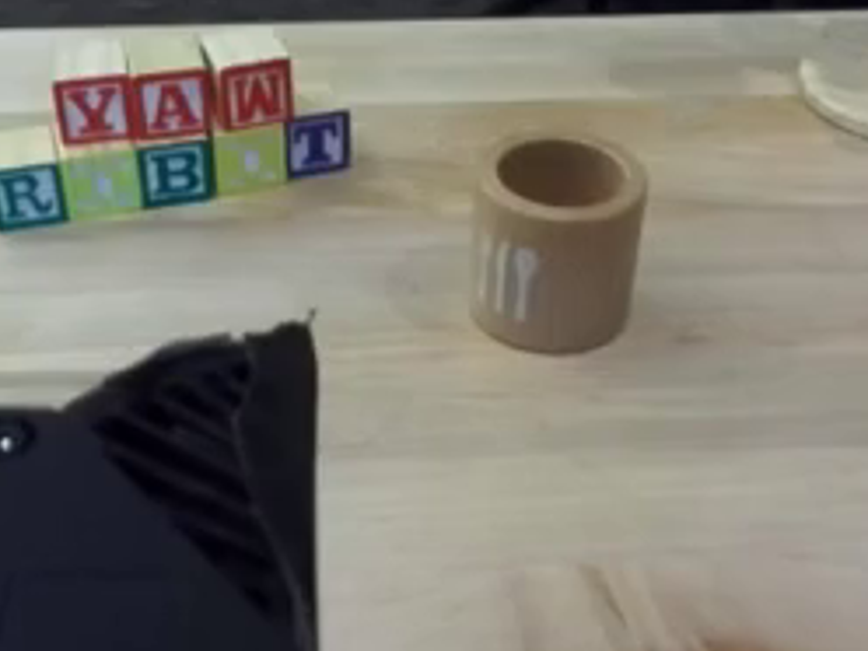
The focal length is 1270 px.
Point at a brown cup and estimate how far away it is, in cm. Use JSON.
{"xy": [565, 180], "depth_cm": 46.0}
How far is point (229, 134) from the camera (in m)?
0.518
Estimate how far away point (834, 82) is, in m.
0.584
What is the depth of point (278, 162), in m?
0.532
